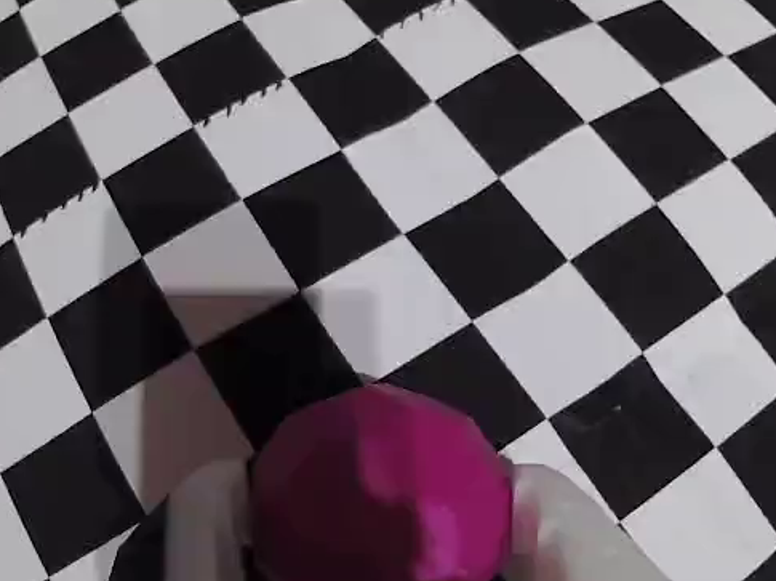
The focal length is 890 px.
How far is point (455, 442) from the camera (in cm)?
11.7
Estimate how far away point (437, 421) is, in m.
0.12
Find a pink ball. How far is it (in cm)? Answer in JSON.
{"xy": [381, 508], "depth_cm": 10.9}
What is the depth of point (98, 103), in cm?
15.8
